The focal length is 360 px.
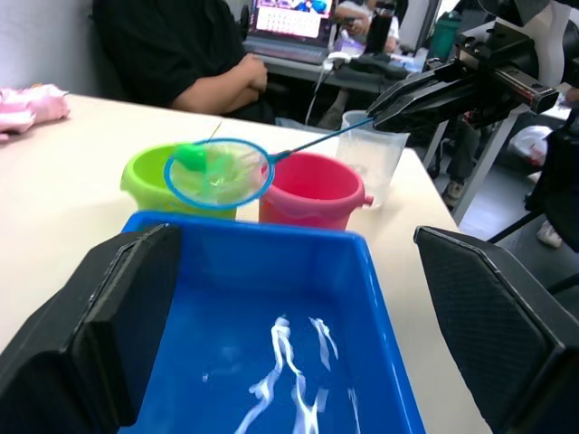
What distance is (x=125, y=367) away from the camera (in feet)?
0.204

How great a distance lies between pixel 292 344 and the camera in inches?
10.69

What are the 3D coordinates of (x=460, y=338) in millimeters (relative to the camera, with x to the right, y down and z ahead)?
(38, 27, 76)

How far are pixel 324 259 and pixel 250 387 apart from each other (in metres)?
0.112

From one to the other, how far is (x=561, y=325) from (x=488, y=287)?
1.3 cm

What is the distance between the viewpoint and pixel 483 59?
0.727 ft

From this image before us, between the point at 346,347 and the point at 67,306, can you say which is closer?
the point at 67,306

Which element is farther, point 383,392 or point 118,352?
point 383,392

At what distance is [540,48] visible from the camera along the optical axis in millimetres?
216

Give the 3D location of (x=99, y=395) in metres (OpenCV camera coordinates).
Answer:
(-0.032, 0.030, 0.059)

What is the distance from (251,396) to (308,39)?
40.38 inches

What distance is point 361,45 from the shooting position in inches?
40.45

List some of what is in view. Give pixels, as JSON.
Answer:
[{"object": "clear cup", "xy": [373, 163]}]

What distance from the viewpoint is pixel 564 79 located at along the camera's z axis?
0.224 m

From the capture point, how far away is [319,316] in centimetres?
29.3

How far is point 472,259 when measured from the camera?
72 millimetres

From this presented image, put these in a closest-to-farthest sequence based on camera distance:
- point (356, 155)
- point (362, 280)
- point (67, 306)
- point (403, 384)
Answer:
point (67, 306) < point (403, 384) < point (362, 280) < point (356, 155)

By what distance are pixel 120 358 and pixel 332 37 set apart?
1120 millimetres
